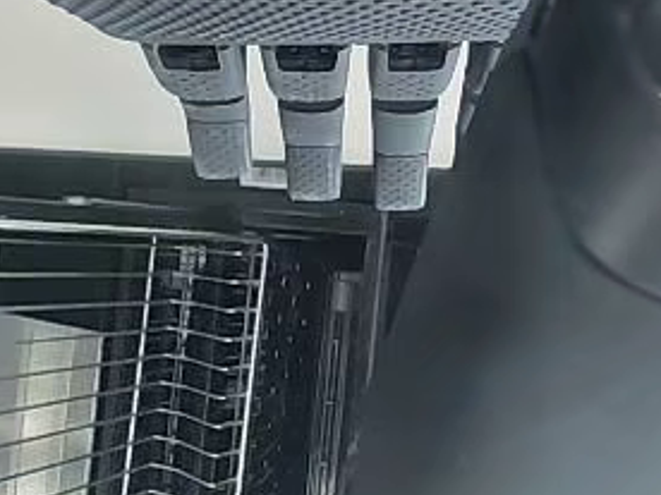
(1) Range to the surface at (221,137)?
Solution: around 16.5 cm
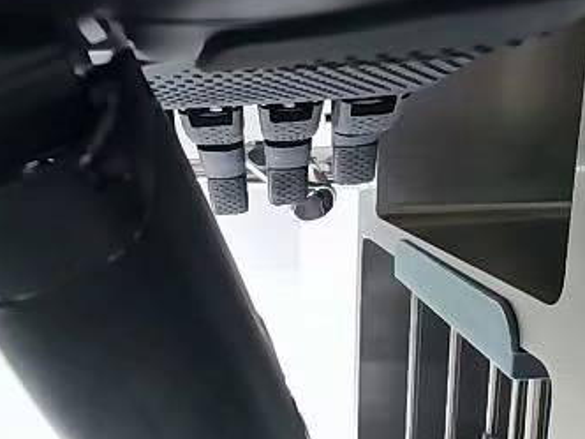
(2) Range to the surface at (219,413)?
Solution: around 7.1 cm
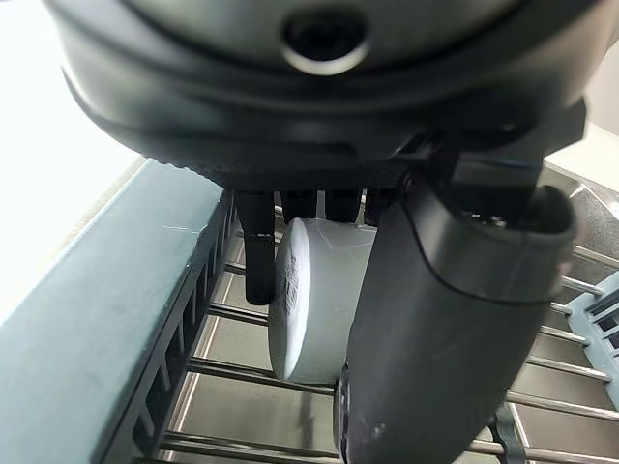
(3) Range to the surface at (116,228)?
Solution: around 7.0 cm
